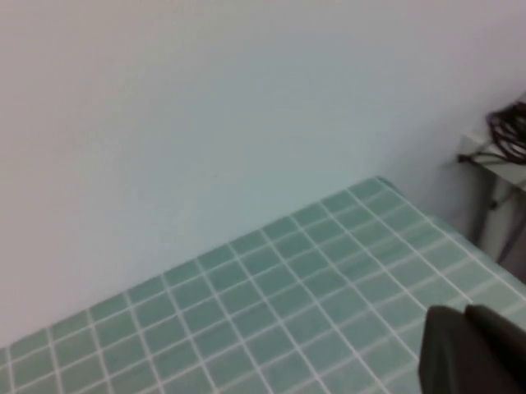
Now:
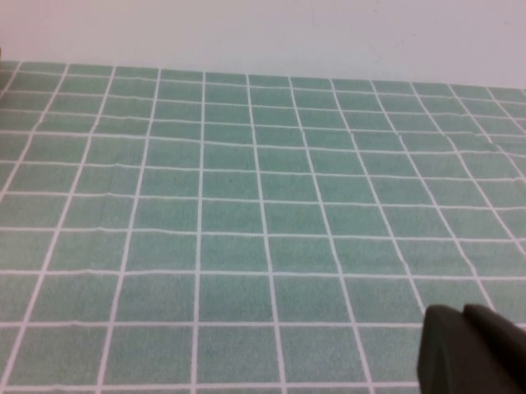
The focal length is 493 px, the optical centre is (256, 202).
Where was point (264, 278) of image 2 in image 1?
out of view
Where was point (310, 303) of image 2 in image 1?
out of view
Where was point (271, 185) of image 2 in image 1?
out of view
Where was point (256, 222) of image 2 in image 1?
out of view
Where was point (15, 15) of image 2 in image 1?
out of view
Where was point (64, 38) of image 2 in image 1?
out of view
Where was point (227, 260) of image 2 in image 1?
out of view
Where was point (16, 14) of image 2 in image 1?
out of view
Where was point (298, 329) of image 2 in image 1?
out of view
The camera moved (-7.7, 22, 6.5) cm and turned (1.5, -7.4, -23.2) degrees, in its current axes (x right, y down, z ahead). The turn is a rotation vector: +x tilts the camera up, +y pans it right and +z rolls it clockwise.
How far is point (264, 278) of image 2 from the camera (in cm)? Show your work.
In image 1: out of view, so can't triangulate
Depth by eye ≈ 30.6 cm
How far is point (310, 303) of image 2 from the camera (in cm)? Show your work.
In image 1: out of view, so can't triangulate
Depth by eye ≈ 29.7 cm
